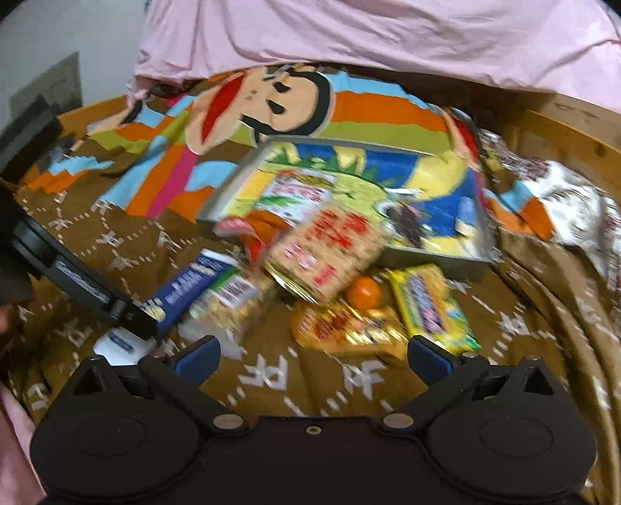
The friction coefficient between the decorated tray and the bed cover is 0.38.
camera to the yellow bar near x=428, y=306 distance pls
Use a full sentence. Seen from the camera, the yellow bar near x=428, y=306 lies at a depth of 233 mm.
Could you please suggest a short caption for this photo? Packaged snacks on a colourful bed
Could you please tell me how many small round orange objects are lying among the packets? There is one small round orange object.
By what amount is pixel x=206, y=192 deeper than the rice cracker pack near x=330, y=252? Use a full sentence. Pixel x=206, y=192 is farther from the camera than the rice cracker pack near x=330, y=252 by 148 mm.
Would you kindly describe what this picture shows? A gripper is positioned over a bed with a colourful patterned cover, where several packaged items, a small orange ball-like object and a brightly decorated tray are lying.
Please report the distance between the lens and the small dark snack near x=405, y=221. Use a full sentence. The small dark snack near x=405, y=221 sits 347 mm from the camera.
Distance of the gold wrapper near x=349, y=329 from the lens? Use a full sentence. Looking through the camera, the gold wrapper near x=349, y=329 is about 224 mm away.
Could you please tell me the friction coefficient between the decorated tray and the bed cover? The friction coefficient between the tray and the bed cover is 0.38.
